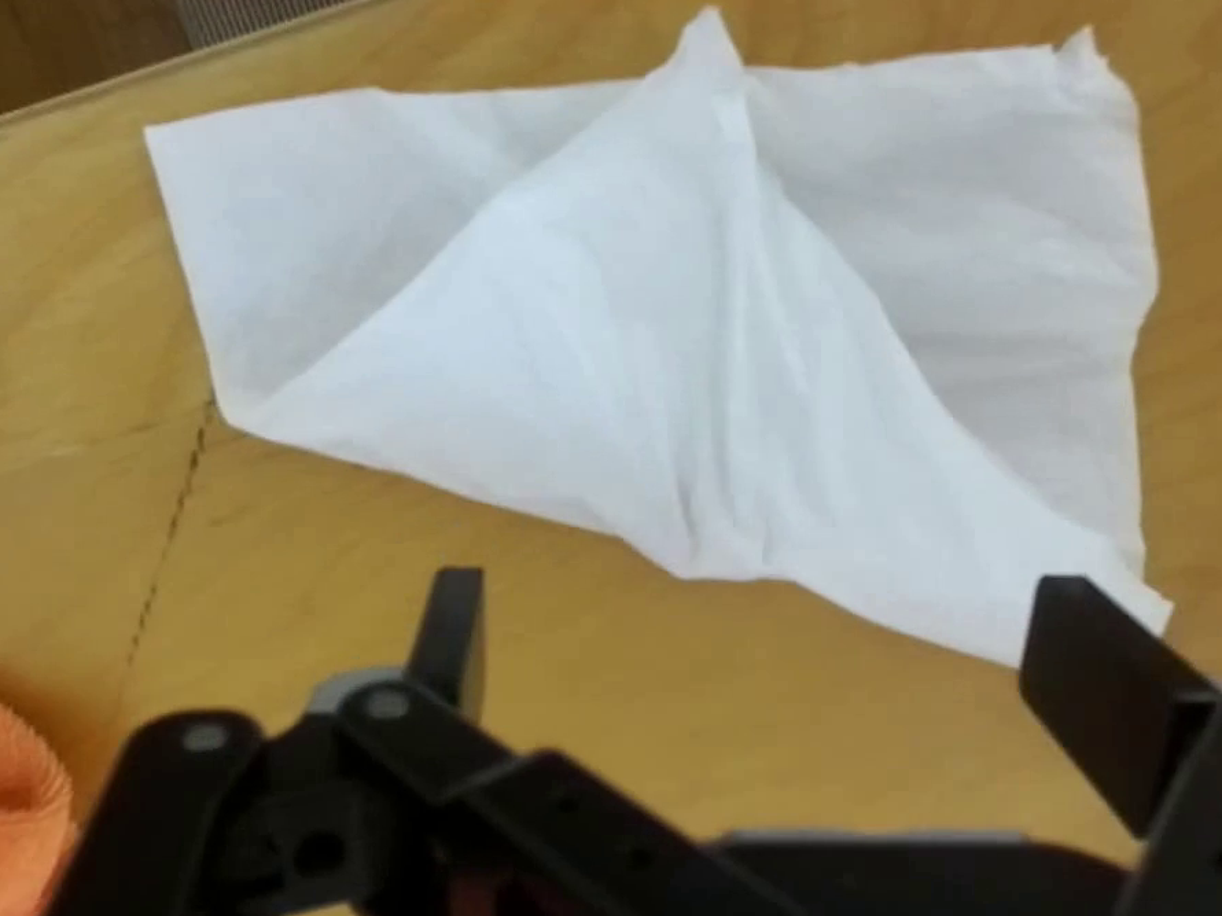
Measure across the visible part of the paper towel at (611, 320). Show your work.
Physical size ~ 21.3 cm
Edges: (190, 293), (1133, 355)
Apparent size = sqrt((1133 - 190)**2 + (355 - 293)**2) = 945 px
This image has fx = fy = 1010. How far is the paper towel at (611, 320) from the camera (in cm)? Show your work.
Distance = focal length * physical size / apparent size = 1010 * 21.3 / 945 = 22.8 cm
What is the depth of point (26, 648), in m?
0.24
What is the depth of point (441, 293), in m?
0.22
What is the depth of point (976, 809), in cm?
27.4
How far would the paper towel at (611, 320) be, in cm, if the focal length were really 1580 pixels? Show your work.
Distance = focal length * physical size / apparent size = 1580 * 21.3 / 945 = 35.6 cm
